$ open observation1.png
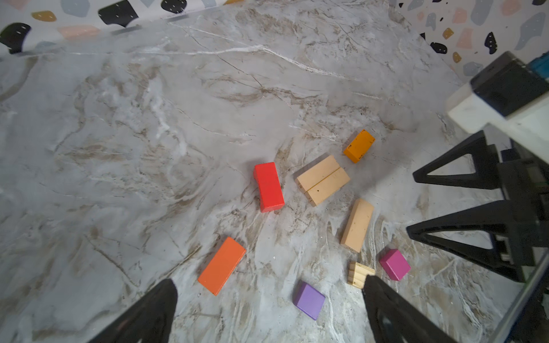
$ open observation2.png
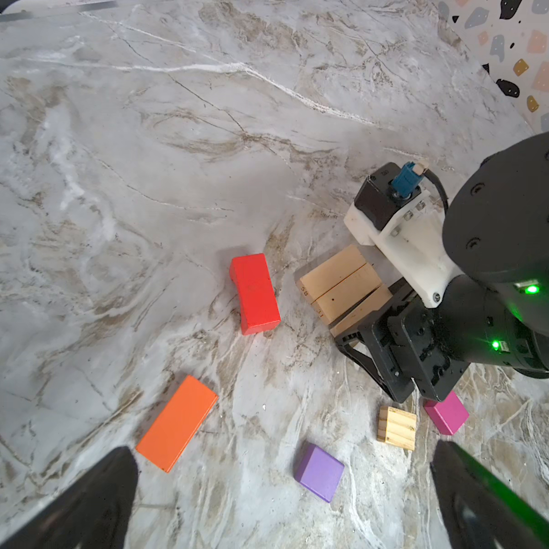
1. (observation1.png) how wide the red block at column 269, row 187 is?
Roughly 1.2 inches.
